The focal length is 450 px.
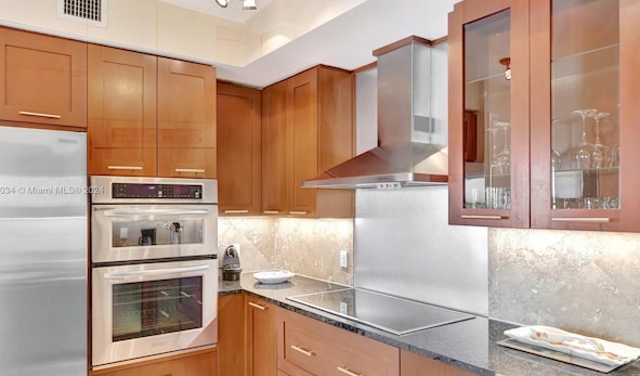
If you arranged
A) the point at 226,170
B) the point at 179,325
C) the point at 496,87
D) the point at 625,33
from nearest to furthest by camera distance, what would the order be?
the point at 625,33, the point at 496,87, the point at 179,325, the point at 226,170

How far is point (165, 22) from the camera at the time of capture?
8.61 feet

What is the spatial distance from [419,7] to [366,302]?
1.53m

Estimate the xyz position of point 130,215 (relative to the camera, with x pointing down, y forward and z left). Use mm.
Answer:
(151, 2472, 1054)

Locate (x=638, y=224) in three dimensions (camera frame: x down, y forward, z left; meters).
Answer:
(0.11, 1.36, -0.95)

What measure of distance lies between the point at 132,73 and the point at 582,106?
226 cm

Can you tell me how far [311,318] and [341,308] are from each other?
180 millimetres

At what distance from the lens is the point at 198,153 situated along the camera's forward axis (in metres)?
2.80

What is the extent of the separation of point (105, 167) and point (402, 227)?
172cm

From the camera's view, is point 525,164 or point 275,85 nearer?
point 525,164

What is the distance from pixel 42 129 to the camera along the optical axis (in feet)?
7.22

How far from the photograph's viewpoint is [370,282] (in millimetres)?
2837

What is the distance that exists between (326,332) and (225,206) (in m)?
1.38

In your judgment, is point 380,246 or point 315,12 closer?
point 315,12

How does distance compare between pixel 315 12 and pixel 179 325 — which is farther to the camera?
pixel 179 325

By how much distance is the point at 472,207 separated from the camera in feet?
6.05

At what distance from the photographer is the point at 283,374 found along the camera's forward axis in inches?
98.1

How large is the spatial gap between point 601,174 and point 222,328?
2216 millimetres

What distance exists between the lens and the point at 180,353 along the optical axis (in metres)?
2.65

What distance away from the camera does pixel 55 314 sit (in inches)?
83.0

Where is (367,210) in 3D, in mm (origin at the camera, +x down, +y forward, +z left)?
(146, 2890, -306)

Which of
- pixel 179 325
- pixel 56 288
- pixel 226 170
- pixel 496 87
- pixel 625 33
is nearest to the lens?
pixel 625 33

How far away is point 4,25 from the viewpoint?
7.21 feet
